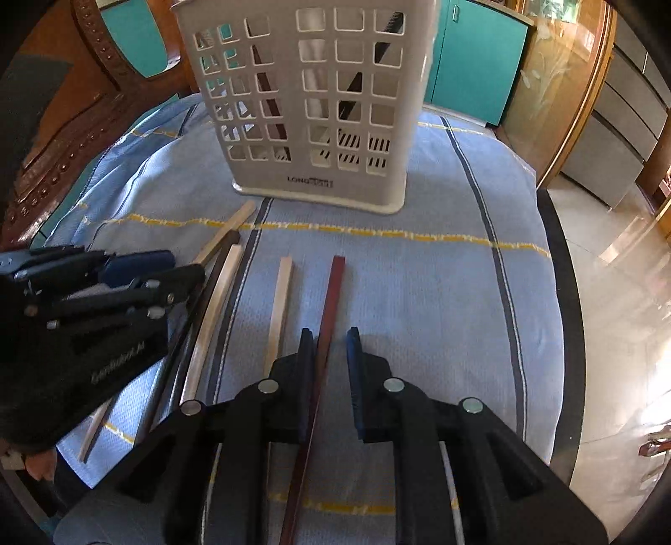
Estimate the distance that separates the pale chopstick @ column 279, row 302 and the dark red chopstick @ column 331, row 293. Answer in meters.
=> 0.028 m
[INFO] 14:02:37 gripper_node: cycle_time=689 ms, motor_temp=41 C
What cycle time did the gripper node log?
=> The gripper node logged a cycle time of 689 ms.
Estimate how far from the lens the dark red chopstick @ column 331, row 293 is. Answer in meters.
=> 0.142 m
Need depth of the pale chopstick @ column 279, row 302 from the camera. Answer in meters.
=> 0.139 m
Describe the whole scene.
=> Black gripper jaws reach over a table covered with a blue cloth that has dark and yellow stripes. Several thin sticks in pale and dark colors lie on the cloth in front of a light-colored plastic basket. Carved wooden furniture, teal cabinets and a shiny tiled floor are visible around the table.
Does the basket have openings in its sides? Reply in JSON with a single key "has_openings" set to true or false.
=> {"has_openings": true}
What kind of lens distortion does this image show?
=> Wide-angle, fisheye-like curvature
